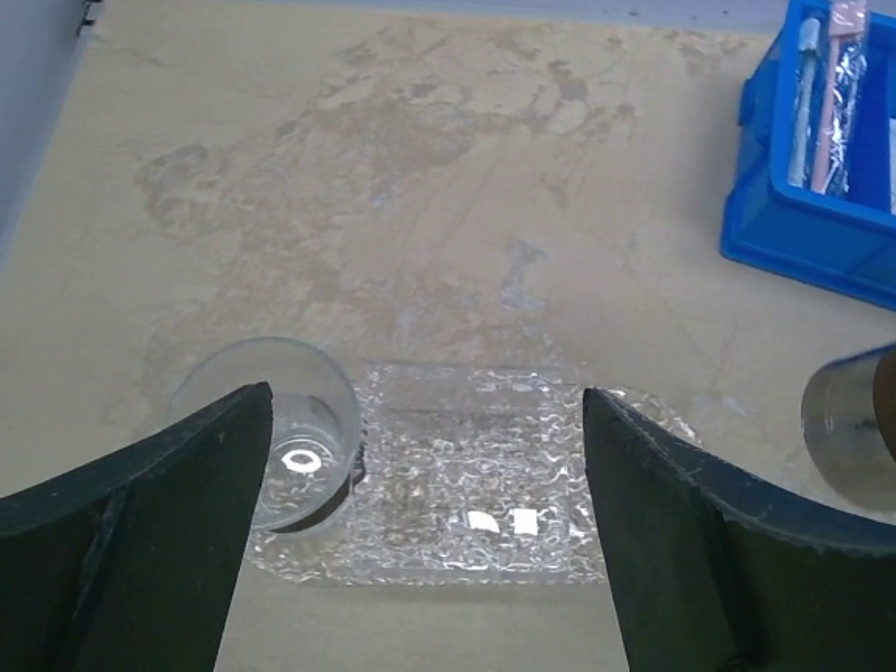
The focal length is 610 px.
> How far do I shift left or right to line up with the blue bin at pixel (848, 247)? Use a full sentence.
Compared with the fingertips, the blue bin sits off to the side by 0.266 meters right.
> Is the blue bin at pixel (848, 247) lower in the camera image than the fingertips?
No.
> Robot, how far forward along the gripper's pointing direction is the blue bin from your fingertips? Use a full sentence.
Counting only the direction the gripper points, the blue bin is ahead of the jaw tips by 0.208 meters.
